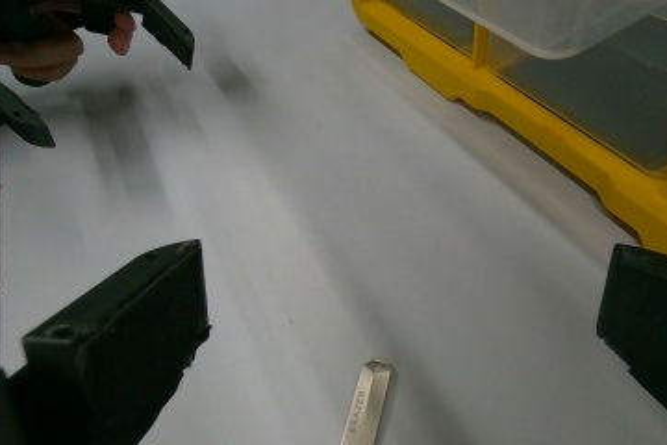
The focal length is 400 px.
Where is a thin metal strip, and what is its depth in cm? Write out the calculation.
Location: (367, 399)
Opposite edges: (353, 400), (383, 407)
Span in pixels = √((383 - 353)² + (407 - 400)²) = 31 px
Real span ≈ 1.3 cm
Depth = focal length · real span / span in pixels = 400 · 1.3 / 31 = 16.8 cm
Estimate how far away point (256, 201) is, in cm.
23.5
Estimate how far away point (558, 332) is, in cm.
16.6
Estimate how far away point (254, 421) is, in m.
0.163
